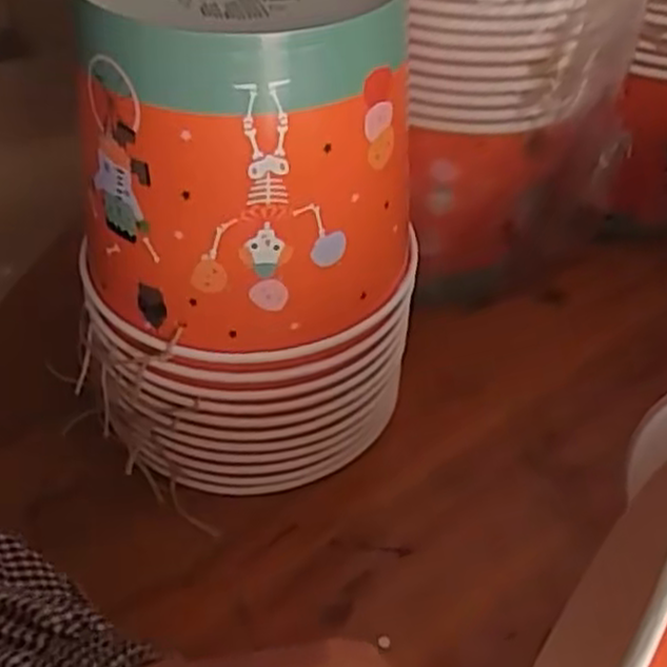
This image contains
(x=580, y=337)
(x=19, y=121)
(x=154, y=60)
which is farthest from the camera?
(x=19, y=121)

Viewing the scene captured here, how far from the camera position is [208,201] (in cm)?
29.9

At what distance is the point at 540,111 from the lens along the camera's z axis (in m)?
0.419

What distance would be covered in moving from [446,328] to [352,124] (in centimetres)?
21.9

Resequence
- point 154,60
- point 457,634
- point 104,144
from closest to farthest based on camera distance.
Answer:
point 154,60 → point 104,144 → point 457,634

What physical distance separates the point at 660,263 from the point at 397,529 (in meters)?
0.299

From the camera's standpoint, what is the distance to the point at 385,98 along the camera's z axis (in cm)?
30.4

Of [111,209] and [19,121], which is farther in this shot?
[19,121]

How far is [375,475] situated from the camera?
413 millimetres

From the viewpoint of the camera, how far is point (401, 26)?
30.0 cm

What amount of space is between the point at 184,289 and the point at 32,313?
0.221 meters

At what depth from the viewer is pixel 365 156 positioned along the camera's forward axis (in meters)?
0.313

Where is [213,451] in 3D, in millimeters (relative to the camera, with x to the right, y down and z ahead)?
(-58, 57, 390)

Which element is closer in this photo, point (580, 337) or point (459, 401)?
point (459, 401)

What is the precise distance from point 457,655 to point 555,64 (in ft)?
0.931

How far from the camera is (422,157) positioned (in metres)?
0.438

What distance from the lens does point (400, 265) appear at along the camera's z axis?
36.3 centimetres

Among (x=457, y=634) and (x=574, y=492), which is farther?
(x=574, y=492)

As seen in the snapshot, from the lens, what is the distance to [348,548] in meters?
0.385

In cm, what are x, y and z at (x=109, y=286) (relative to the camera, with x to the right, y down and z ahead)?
(-9.9, -2.1, 35.4)

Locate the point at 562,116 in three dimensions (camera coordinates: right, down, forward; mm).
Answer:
(120, -114, 427)

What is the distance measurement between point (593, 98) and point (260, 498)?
0.883 ft

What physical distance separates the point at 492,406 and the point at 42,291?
0.292 m
